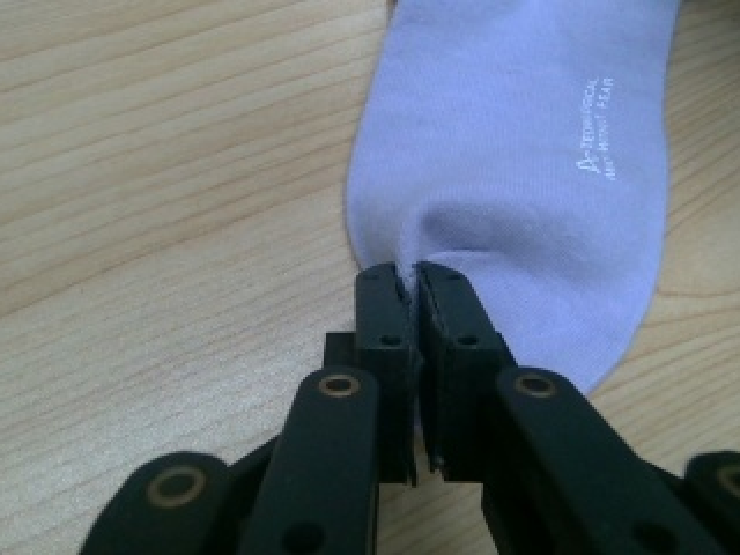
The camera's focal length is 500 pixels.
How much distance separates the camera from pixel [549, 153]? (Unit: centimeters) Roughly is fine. 11 centimeters.
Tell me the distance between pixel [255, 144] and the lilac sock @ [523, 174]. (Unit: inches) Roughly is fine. 3 inches.
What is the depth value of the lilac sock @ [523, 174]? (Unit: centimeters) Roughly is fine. 11 centimeters.
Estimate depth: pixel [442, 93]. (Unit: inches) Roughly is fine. 5 inches.
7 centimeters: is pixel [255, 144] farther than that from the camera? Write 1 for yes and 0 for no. 1
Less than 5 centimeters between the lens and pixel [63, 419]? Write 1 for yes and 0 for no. 0
